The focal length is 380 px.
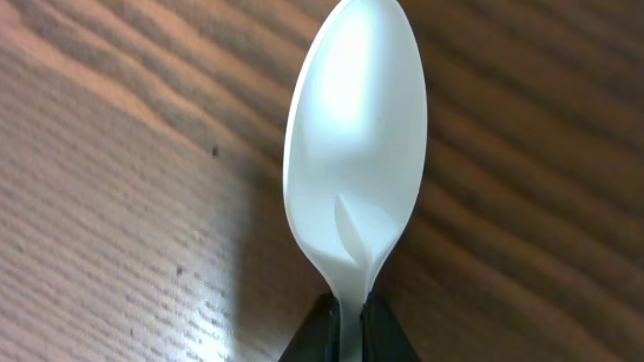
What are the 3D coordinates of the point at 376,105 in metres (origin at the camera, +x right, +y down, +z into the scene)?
(0.013, -0.018, 0.090)

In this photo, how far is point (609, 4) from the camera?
91mm

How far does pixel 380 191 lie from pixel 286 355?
0.042 meters

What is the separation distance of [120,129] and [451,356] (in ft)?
0.346

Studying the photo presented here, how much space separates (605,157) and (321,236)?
0.248ft

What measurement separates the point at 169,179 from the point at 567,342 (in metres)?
0.113

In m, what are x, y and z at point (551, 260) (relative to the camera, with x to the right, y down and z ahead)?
(0.060, 0.021, 0.096)

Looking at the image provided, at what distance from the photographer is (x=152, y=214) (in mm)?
103

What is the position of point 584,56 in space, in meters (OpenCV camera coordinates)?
(0.067, -0.032, 0.092)

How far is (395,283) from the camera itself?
0.326 feet

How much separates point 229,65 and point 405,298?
7.6cm

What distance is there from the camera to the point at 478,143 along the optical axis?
96 mm

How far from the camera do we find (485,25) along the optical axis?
94mm

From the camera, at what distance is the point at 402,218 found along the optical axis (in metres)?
0.092

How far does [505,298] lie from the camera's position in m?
0.097

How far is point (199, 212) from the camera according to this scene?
0.102 meters

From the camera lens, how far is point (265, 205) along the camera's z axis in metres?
0.101

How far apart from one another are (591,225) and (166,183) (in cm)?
11.1
